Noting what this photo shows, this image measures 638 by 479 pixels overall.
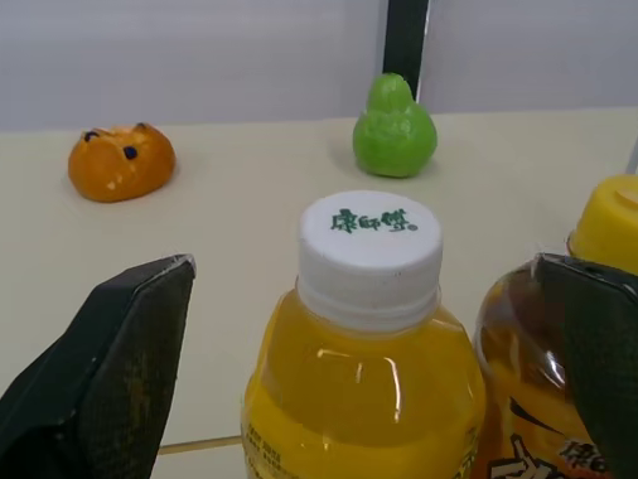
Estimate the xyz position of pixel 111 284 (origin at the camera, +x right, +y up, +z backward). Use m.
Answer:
(-0.033, -0.007, -0.079)

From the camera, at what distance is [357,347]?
95mm

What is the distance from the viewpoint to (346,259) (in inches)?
3.31

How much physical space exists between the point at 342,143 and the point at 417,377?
1.373 ft

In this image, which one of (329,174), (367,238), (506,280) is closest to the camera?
(367,238)

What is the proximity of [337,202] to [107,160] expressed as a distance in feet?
1.094

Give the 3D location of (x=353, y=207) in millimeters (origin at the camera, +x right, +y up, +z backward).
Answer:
(7, 6, -99)

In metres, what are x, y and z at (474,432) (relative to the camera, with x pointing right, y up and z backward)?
(0.034, -0.042, -0.108)

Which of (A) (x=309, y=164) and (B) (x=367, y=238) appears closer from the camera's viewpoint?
(B) (x=367, y=238)

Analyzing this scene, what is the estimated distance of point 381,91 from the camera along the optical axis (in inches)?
16.68

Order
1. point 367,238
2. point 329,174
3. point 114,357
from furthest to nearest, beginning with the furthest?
point 329,174 → point 367,238 → point 114,357

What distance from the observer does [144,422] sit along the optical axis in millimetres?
73

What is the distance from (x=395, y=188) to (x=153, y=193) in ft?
0.663

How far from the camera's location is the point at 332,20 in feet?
2.136

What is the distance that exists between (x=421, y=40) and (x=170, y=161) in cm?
41.0

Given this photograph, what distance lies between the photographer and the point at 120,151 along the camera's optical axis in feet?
1.275

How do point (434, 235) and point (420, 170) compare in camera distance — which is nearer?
point (434, 235)

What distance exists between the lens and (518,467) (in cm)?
12.2

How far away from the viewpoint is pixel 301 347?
99mm

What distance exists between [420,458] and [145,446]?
0.169ft

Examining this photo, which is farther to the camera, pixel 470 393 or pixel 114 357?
pixel 470 393

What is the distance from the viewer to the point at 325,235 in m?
0.090

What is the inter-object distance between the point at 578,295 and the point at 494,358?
0.114ft
